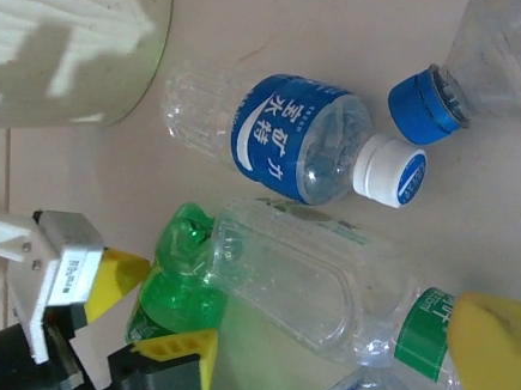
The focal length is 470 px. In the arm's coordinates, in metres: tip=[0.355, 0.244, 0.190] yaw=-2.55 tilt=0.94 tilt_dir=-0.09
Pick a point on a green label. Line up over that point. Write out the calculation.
Green label: at (422, 342)
Spot straight below the gripper: (497, 239)
Error right in the image: about -0.015 m
Error up in the image: about -0.039 m
Image right, in the arm's axes = (cos(yaw), sin(yaw)) = (cos(-2.55), sin(-2.55)) = (-0.830, -0.558)
Image up, in the arm's axes = (-sin(yaw), cos(yaw)) = (0.558, -0.830)
Move = error right * image right + error up * image up = -0.015 * (-0.830, -0.558) + (-0.039) * (0.558, -0.830) = (-0.009, 0.041) m
Target = tip + move = (0.355, 0.244) + (-0.009, 0.041) = (0.346, 0.285) m
Distance to move = sqrt((-0.009)^2 + 0.041^2) = 0.042 m
Lined up already (within 0.02 m)? 0.042 >= 0.02, so no
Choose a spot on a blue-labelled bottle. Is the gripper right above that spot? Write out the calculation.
Blue-labelled bottle: at (297, 133)
Spot straight below the gripper: (497, 239)
Error right in the image: about -0.065 m
Error up in the image: about 0.048 m
Image right, in the arm's axes = (cos(yaw), sin(yaw)) = (cos(-2.55), sin(-2.55)) = (-0.830, -0.558)
Image up, in the arm's axes = (-sin(yaw), cos(yaw)) = (0.558, -0.830)
Move = error right * image right + error up * image up = -0.065 * (-0.830, -0.558) + 0.048 * (0.558, -0.830) = (0.081, -0.004) m
Target = tip + move = (0.355, 0.244) + (0.081, -0.004) = (0.436, 0.240) m
Distance to move = sqrt(0.081^2 + (-0.004)^2) = 0.081 m
Lined up (within 0.02 m)? 0.081 >= 0.02, so no
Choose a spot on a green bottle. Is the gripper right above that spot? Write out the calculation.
Green bottle: at (174, 304)
Spot straight below the gripper: (497, 239)
Error right in the image: about -0.171 m
Error up in the image: about -0.054 m
Image right, in the arm's axes = (cos(yaw), sin(yaw)) = (cos(-2.55), sin(-2.55)) = (-0.830, -0.558)
Image up, in the arm's axes = (-sin(yaw), cos(yaw)) = (0.558, -0.830)
Move = error right * image right + error up * image up = -0.171 * (-0.830, -0.558) + (-0.054) * (0.558, -0.830) = (0.112, 0.140) m
Target = tip + move = (0.355, 0.244) + (0.112, 0.140) = (0.467, 0.384) m
Distance to move = sqrt(0.112^2 + 0.140^2) = 0.179 m
Lined up (within 0.02 m)? 0.179 >= 0.02, so no
